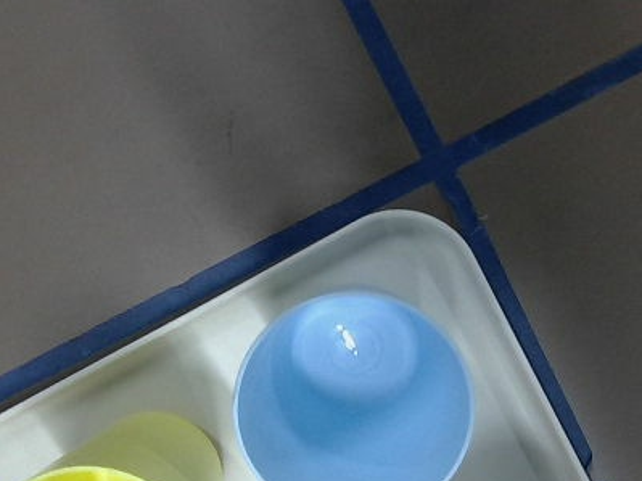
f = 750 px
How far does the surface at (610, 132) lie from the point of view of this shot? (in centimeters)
About 29.9 centimeters.
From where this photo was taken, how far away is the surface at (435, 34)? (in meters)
About 0.298 meters.
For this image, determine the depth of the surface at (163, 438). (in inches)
About 11.1 inches.
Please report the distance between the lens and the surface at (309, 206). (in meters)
About 0.306 meters.
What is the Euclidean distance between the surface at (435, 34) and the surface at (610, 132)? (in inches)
About 3.2 inches.
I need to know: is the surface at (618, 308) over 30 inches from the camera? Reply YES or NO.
NO.
